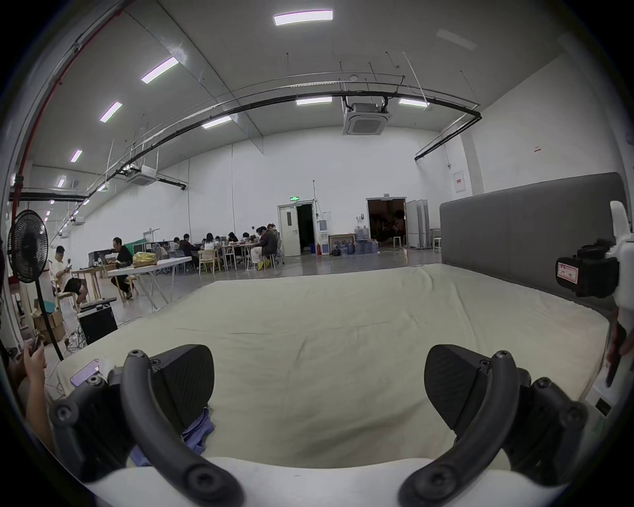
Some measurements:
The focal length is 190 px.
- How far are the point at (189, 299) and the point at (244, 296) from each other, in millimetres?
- Roughly 382 millimetres
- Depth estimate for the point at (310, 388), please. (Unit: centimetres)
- Roughly 33.3 centimetres
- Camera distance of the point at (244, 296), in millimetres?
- Roughly 1020 millimetres
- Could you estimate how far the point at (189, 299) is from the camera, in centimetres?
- Roughly 98.2 centimetres
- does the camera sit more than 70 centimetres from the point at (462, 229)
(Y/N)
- Y
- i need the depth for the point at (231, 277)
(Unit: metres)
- Roughly 4.319 metres
